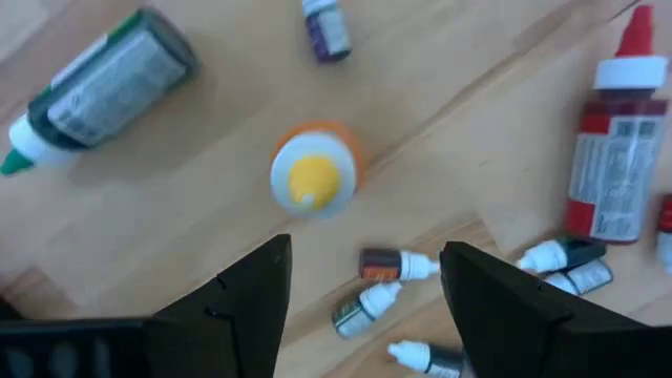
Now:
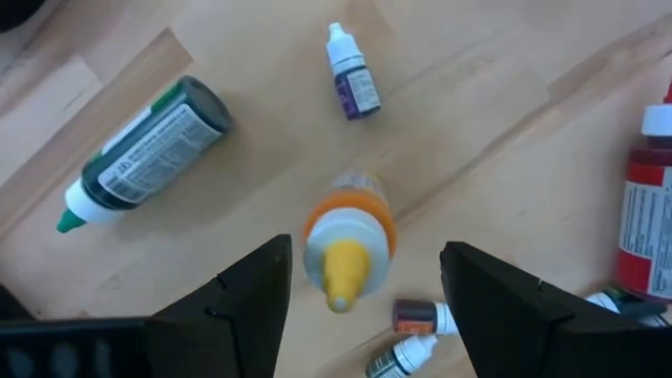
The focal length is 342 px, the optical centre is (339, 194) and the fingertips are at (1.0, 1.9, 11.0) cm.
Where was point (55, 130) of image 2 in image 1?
out of view
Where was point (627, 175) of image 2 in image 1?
[579, 128]
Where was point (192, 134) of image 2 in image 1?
[154, 69]
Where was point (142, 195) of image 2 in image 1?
[98, 136]
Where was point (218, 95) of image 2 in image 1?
[183, 33]
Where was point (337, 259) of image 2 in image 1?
[305, 174]
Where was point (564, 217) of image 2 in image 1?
[522, 170]
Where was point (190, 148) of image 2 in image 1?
[152, 85]
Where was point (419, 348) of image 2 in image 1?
[384, 294]
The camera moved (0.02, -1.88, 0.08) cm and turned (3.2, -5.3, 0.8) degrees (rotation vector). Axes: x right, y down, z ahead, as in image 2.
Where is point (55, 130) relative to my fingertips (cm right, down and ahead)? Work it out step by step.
In image 1: out of view, so can't triangulate
Depth ≈ 20.2 cm
Right of the camera ≈ -17.0 cm
Down from the camera ≈ -3.9 cm
From the fingertips = (right, down, depth) - fingertips = (-17.0, -3.9, 20.2) - (1.0, 1.9, 11.0) = (-18.0, -5.8, 9.2) cm
Is that point where the fingertips would close? no
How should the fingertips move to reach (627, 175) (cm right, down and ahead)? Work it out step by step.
In image 1: (579, 128)
Lens distortion: small
With the camera's turn undone = (579, 128) rotated by (-3.2, 5.3, -0.8) degrees = (626, 140)
Disparity in y = 140 - 175 = -35 px
Pixels from centre = 140 - 194 = -54 px
Depth = (focal length · move down - pixels from centre · move ahead) / disparity = (342 · (-1.88) - (-54) · 0.08) / (-35) = (-642.96 - (-4.32)) / (-35) = -638.64 / (-35) = 18.2 cm
Right of the camera ≈ 15.6 cm
Down from the camera ≈ -1.0 cm
From the fingertips = (right, down, depth) - fingertips = (15.6, -1.0, 18.2) - (1.0, 1.9, 11.0) = (14.6, -2.9, 7.2) cm
Is that point where the fingertips would close? no
